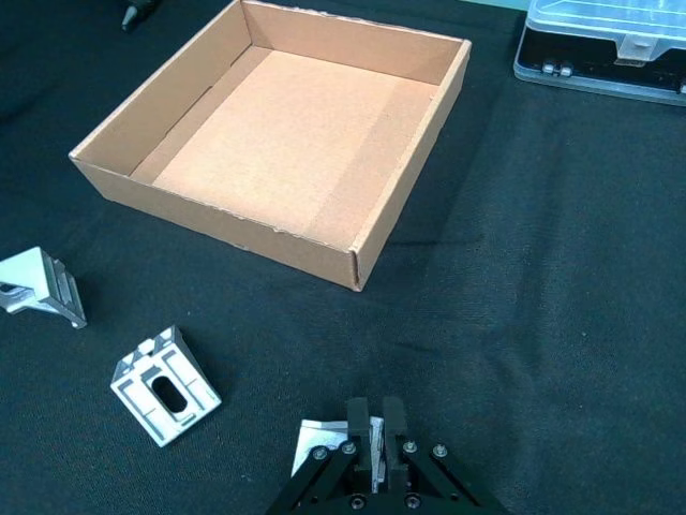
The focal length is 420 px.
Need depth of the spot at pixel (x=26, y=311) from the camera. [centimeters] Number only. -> 25.0
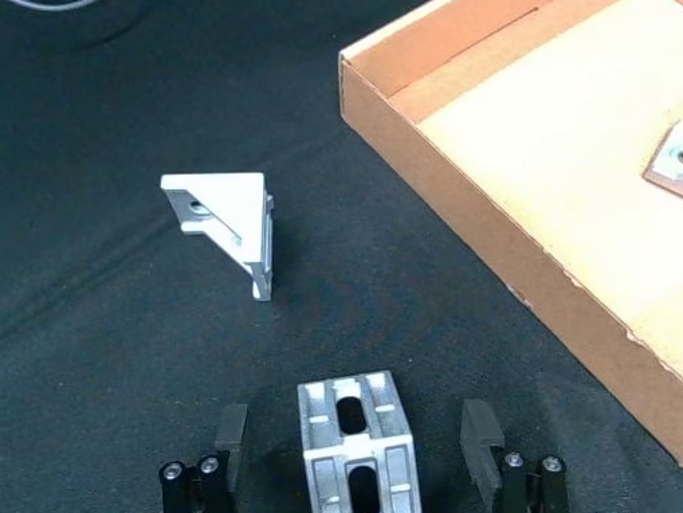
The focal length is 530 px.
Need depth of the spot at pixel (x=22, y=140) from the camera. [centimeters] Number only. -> 24.8
